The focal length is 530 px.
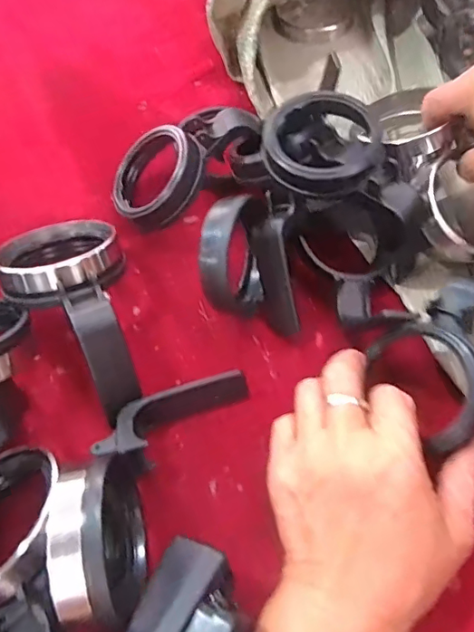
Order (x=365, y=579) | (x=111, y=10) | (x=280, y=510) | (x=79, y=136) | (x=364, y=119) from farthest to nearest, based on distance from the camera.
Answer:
(x=111, y=10) > (x=79, y=136) > (x=364, y=119) > (x=280, y=510) > (x=365, y=579)

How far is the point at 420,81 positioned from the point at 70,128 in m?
0.290

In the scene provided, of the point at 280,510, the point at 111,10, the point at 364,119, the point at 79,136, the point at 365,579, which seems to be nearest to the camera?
the point at 365,579

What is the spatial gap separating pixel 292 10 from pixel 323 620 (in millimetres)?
497

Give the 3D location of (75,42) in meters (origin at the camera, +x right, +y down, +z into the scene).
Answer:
(-0.144, -0.248, 0.478)

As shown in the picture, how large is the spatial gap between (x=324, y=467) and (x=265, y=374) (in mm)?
93

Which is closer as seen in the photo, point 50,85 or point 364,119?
point 364,119

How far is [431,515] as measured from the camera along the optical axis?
0.739ft

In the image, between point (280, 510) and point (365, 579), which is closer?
point (365, 579)

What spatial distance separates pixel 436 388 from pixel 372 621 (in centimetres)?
13.5

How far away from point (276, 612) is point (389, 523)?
6.1cm

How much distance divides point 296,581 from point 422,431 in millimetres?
112

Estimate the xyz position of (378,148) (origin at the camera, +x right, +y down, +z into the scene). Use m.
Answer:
(0.086, -0.102, 0.309)

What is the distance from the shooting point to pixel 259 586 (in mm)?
266

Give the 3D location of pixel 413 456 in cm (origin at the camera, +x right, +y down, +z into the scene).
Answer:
(7.8, 6.2, 22.9)

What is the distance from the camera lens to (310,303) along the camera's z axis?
341mm

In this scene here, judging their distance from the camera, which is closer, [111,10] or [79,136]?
[79,136]

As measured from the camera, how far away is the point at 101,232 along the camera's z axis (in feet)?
1.117

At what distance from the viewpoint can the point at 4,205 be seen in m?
0.382

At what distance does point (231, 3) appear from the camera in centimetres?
40.1

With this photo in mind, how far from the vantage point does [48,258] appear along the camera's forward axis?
1.111 feet

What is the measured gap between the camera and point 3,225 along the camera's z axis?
0.369m

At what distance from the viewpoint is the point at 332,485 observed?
232 millimetres
